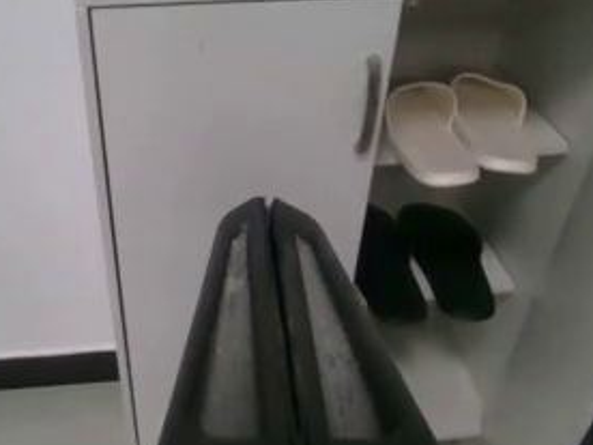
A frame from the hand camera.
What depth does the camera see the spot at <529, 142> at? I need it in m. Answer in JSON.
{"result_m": 0.748}

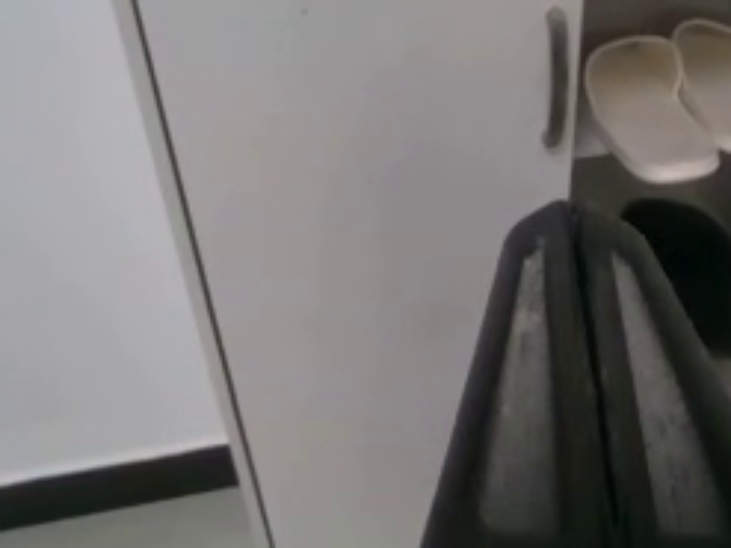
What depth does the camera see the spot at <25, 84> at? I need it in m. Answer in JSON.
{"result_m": 0.803}

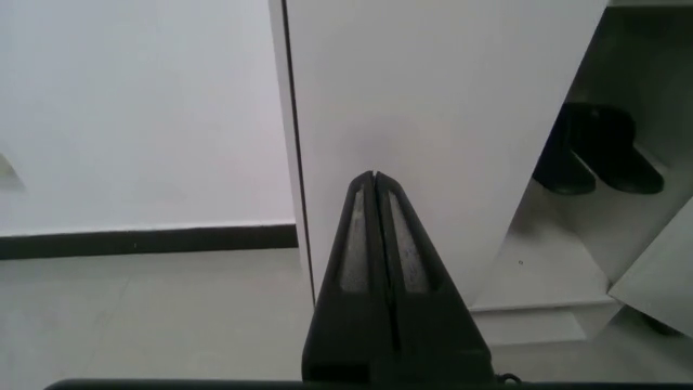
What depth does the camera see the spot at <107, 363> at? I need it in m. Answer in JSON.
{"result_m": 0.613}

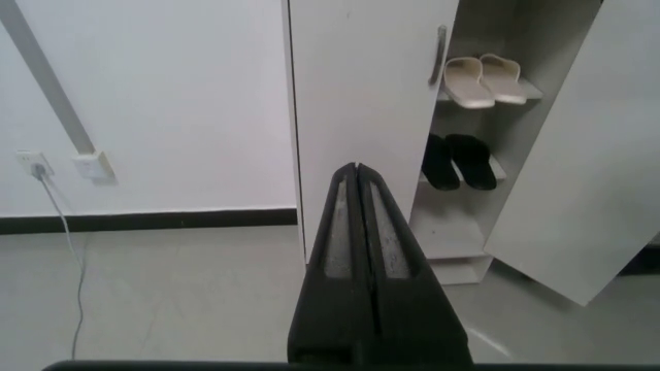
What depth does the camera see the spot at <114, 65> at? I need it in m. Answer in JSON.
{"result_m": 0.754}

